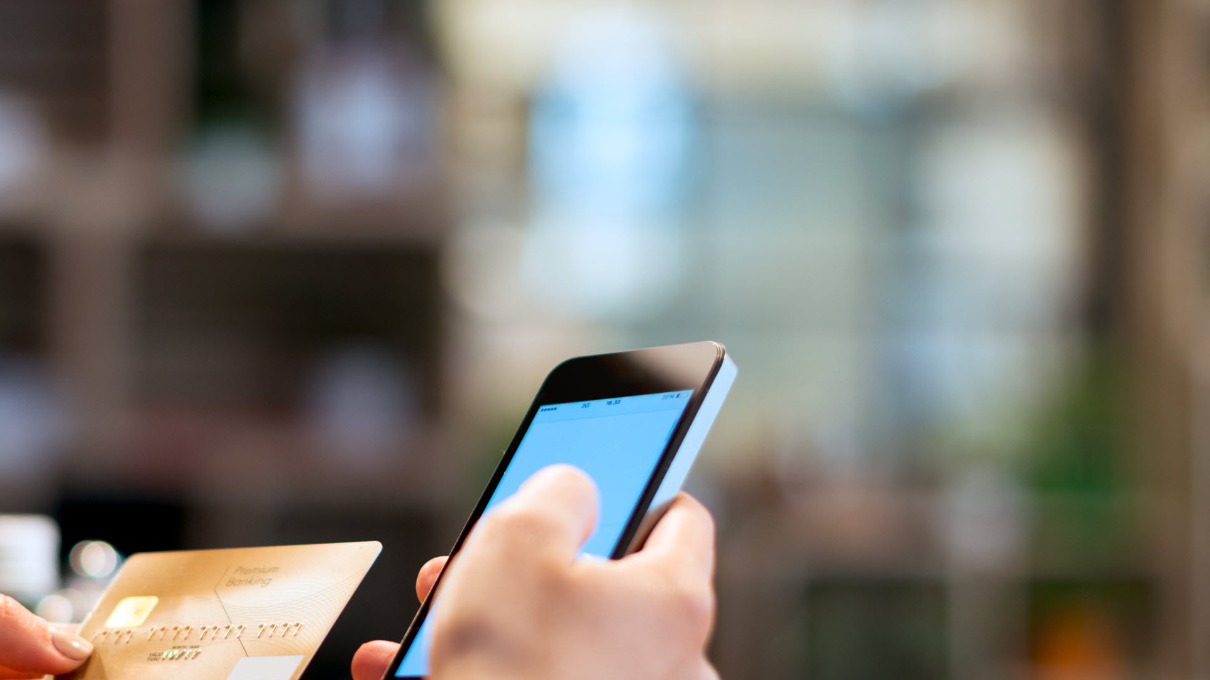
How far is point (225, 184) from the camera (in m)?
2.94
